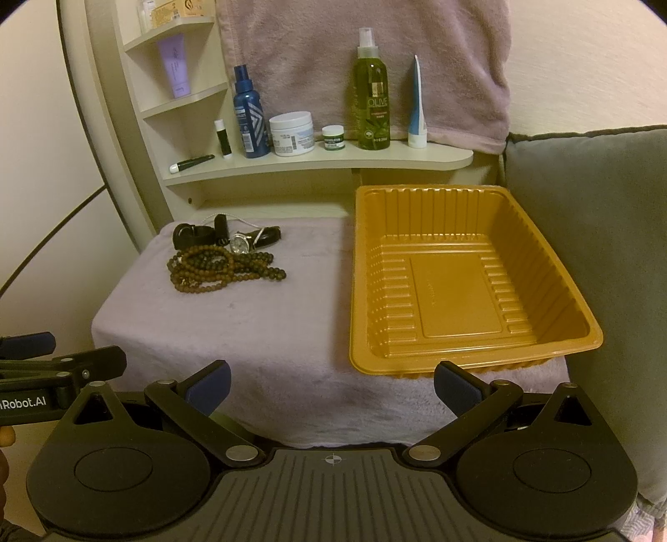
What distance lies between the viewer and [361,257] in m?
0.284

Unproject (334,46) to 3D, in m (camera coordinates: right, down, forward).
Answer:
(0.001, -0.328, 0.337)

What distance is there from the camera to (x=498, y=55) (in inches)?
11.53

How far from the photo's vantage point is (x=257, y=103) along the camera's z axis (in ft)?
1.257

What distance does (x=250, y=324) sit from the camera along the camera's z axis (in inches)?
12.59

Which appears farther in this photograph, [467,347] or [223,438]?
[467,347]

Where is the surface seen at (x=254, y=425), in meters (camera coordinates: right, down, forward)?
(-0.091, 0.159, 0.329)

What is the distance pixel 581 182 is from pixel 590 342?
0.166 metres

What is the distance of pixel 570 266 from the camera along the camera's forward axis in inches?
9.81

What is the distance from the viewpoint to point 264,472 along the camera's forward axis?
0.164 ft

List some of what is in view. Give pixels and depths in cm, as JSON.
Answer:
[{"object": "grey cushion", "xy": [592, 234], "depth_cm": 22.1}, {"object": "towel-covered table", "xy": [259, 329], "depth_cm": 31.5}, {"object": "black strap", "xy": [194, 234], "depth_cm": 43.8}, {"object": "shelf", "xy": [317, 163], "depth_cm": 39.6}, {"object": "empty orange tray", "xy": [459, 288], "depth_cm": 32.8}, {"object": "wristwatch", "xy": [244, 242], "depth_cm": 39.8}]

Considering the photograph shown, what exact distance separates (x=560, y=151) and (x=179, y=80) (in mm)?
522

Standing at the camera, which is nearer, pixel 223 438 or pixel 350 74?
pixel 223 438

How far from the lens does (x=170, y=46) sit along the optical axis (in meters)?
0.315

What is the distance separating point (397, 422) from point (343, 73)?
0.439 m

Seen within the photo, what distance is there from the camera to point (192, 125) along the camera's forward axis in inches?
18.20

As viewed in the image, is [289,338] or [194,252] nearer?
[289,338]

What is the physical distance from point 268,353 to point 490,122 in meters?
0.421
